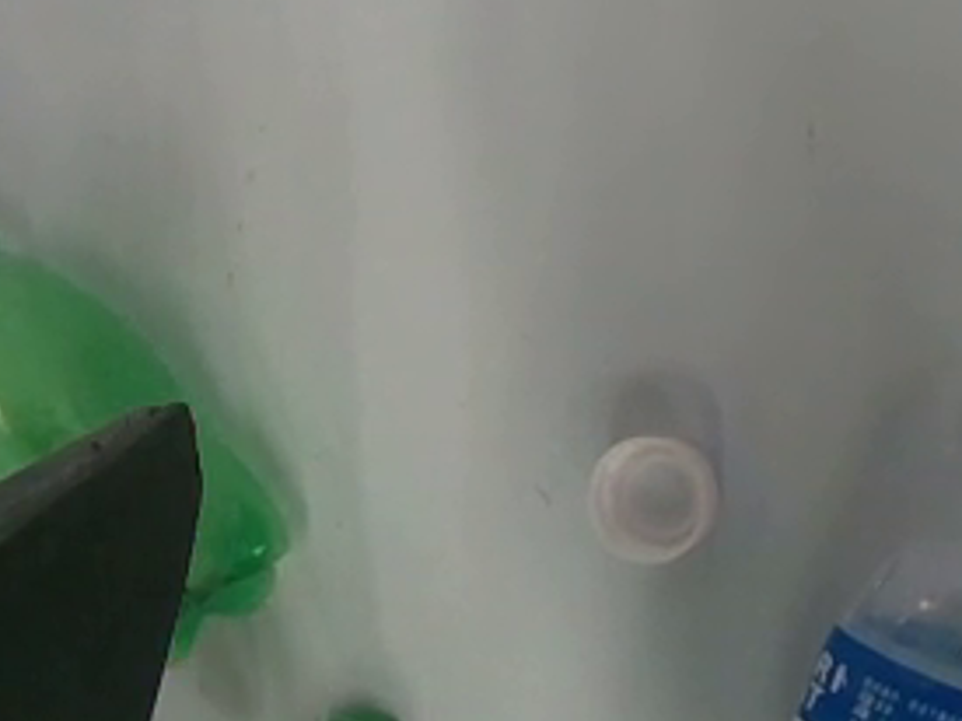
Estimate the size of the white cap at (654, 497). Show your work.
True size ≈ 3.0 cm
Edge pixels: (654, 439), (654, 561)
Size in the image = 561 - 439 = 122 px
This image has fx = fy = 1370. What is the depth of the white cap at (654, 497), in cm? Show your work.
Depth = focal length * true size / size in the image = 1370 * 3.0 / 122 = 33.7 cm
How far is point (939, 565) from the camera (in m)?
0.282
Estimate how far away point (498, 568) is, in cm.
36.7
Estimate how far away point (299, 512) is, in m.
0.395
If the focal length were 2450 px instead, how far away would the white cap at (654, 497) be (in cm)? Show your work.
Depth = focal length * true size / size in the image = 2450 * 3.0 / 122 = 60.2 cm
